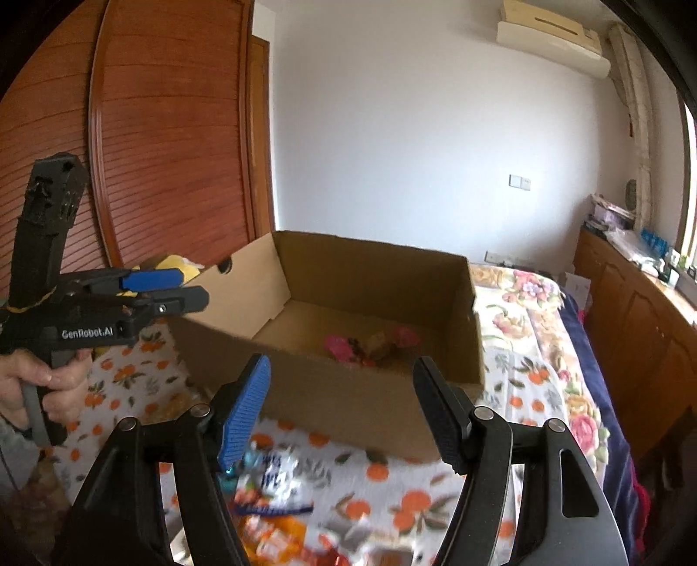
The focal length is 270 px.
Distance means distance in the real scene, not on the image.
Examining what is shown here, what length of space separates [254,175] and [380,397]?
122.5 centimetres

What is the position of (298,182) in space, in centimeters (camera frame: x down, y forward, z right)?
(-89.8, 212.2, -37.0)

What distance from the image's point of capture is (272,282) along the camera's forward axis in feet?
1.392

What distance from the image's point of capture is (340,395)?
0.191 meters

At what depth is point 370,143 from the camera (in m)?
1.768

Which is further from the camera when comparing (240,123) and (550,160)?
(550,160)

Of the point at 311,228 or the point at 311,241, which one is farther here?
the point at 311,228

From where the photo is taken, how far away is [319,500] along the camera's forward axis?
185mm

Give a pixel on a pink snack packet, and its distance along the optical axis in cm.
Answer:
(341, 347), 32.2 cm

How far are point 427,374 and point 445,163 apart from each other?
192.5 centimetres

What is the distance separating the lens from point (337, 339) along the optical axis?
33.2 centimetres

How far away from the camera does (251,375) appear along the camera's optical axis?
0.095 metres

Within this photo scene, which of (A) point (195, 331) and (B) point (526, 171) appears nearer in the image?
(A) point (195, 331)

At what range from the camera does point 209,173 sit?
0.908m

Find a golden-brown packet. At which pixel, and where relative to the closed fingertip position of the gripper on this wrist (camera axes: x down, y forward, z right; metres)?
[379,341], offset (0.031, 0.206, 0.047)

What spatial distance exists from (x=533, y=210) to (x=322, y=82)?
1853 mm

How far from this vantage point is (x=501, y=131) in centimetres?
137.0

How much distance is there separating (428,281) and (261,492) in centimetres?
32.8

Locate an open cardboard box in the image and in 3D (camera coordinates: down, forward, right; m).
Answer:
(370,269), at (-0.028, 0.390, 0.042)

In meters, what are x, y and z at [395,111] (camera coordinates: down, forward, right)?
(-1.260, 1.585, 0.379)
